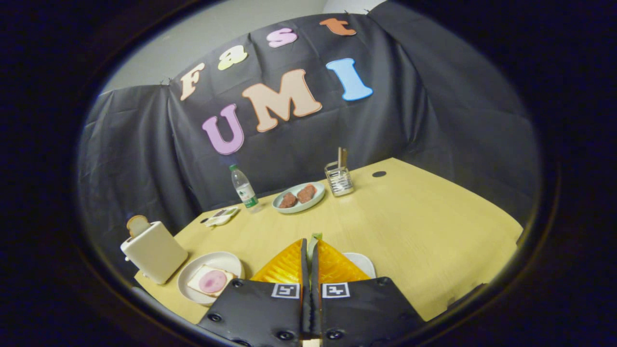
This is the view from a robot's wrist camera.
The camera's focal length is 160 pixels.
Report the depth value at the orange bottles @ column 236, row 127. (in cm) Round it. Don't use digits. Not in view
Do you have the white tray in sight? Yes
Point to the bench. column 423, row 232
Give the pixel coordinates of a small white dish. column 222, row 217
